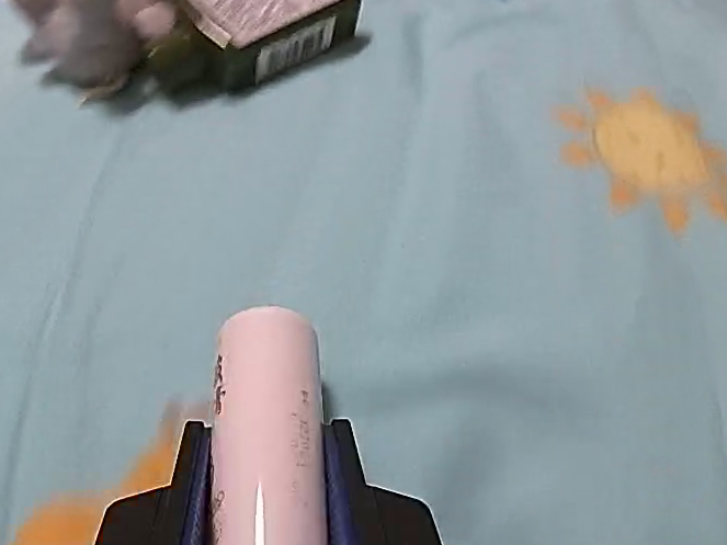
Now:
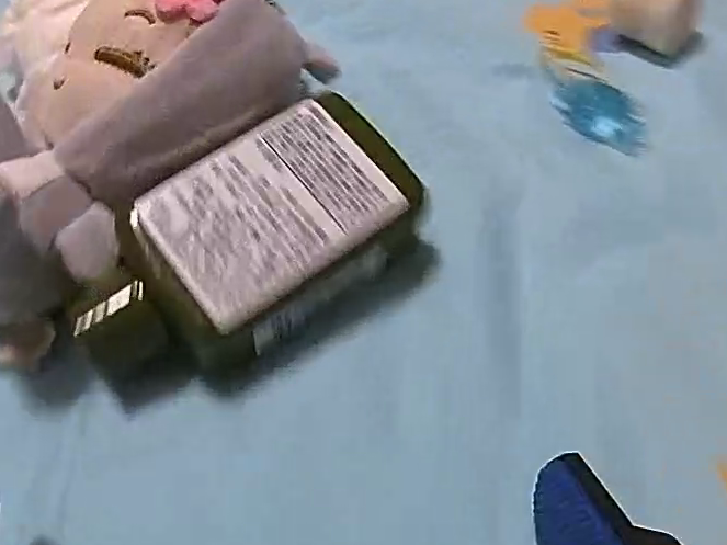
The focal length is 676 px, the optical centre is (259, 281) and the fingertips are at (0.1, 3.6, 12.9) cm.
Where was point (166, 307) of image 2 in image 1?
[203, 44]
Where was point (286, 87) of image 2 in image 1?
out of view
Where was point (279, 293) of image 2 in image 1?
[272, 30]
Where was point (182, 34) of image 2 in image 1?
out of view
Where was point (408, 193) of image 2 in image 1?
out of view
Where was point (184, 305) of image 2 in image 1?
[216, 34]
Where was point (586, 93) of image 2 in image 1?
out of view
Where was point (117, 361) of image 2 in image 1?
[172, 78]
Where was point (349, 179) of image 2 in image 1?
out of view
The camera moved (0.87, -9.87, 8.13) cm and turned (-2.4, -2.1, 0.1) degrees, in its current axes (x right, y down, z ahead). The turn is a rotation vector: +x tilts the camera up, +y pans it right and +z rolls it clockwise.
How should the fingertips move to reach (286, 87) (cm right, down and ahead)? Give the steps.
Same point in image 1: out of view, so can't triangulate
Depth by eye ~ 16.0 cm
Right of the camera = (x - centre x) * depth / focal length = (286 - 259) * 16.0 / 676 = 0.6 cm
Down from the camera = (y - centre y) * depth / focal length = (87 - 281) * 16.0 / 676 = -4.6 cm
Offset = (right, down, depth) - fingertips = (0.6, -4.6, 16.0) - (0.1, 3.6, 12.9) = (0.5, -8.2, 3.1) cm
Between the fingers? no
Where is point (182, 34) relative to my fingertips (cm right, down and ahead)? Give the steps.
Same point in image 1: out of view, so can't triangulate
Depth by eye ~ 15.3 cm
Right of the camera ~ -1.8 cm
Down from the camera ~ -5.9 cm
Offset = (right, down, depth) - fingertips = (-1.8, -5.9, 15.3) - (0.1, 3.6, 12.9) = (-1.9, -9.5, 2.4) cm
Between the fingers? no
